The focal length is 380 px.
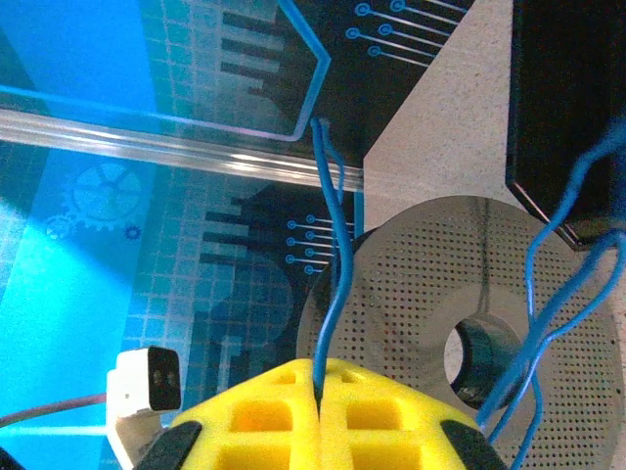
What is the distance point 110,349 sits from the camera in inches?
24.73

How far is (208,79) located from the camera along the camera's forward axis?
0.606 meters

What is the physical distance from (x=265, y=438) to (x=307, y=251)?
2.348 ft

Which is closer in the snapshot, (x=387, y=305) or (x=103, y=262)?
(x=387, y=305)

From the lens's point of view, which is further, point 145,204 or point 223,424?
point 145,204

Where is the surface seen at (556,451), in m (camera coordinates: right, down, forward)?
(0.136, 0.120, 0.213)

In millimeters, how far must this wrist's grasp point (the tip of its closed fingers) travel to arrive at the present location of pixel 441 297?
145

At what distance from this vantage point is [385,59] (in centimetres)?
54.7

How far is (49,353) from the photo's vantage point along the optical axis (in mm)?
604

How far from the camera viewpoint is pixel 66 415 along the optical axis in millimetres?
581

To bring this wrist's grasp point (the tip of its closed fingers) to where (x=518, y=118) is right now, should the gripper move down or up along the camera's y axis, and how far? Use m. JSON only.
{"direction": "up", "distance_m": 0.113}

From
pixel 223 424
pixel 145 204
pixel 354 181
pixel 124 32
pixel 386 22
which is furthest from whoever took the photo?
pixel 354 181

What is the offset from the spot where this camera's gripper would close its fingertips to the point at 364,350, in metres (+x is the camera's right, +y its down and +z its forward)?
(0.025, 0.024, 0.110)

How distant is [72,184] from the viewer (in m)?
0.703

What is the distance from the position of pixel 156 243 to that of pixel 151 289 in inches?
3.41

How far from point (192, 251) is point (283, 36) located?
40.4cm

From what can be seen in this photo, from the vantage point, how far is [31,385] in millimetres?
585

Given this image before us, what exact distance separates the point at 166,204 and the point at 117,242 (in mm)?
112

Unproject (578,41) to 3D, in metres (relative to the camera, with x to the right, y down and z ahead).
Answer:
(0.184, -0.137, 0.264)

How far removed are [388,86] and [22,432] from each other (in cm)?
75.9

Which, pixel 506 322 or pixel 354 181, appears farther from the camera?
pixel 354 181

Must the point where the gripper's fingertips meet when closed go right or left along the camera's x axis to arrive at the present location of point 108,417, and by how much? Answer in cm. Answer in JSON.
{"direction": "left", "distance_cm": 13.4}

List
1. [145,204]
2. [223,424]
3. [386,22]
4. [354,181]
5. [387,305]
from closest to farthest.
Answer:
[223,424], [387,305], [386,22], [145,204], [354,181]

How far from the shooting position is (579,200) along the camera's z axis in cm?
25.0

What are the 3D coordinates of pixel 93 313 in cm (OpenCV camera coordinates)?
(-37.2, 12.6, 64.0)

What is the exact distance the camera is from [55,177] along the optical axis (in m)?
0.699

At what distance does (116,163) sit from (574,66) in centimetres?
73.8
